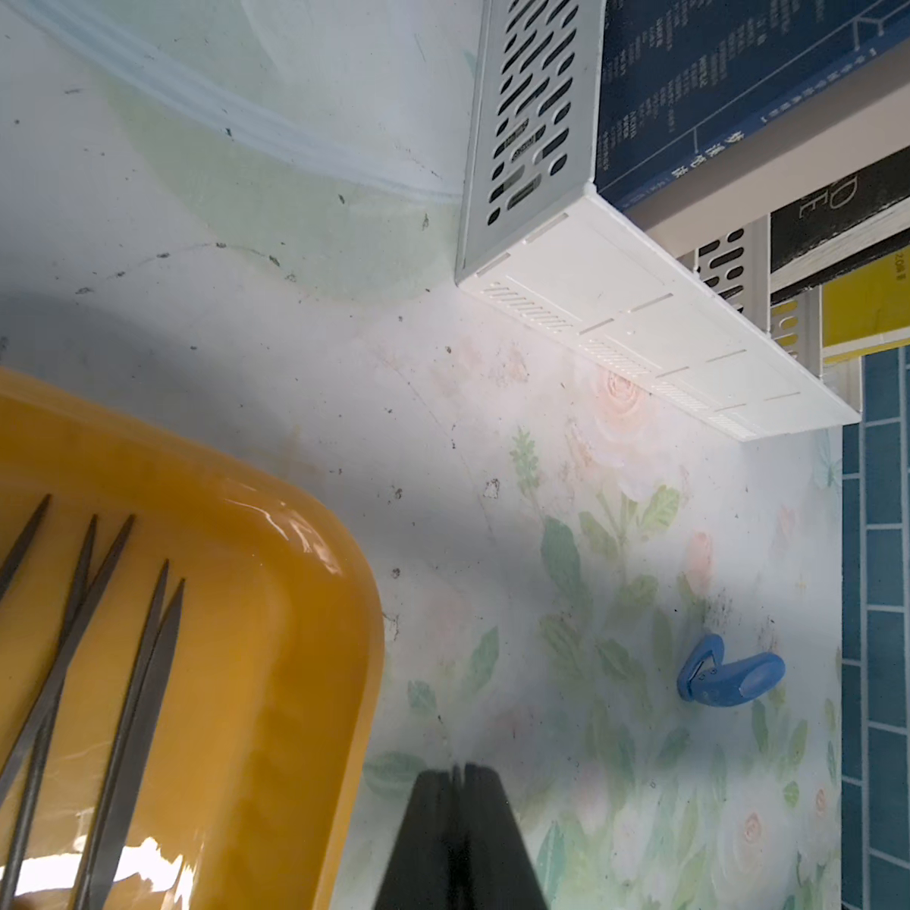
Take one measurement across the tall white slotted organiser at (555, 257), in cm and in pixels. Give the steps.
True size: about 34.3 cm
Opposite edges: (477, 74), (753, 438)
Apparent size = sqrt((753 - 477)^2 + (438 - 74)^2) = 457 px
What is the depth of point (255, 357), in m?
0.213
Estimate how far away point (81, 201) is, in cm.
18.0
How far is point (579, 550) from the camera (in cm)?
32.8
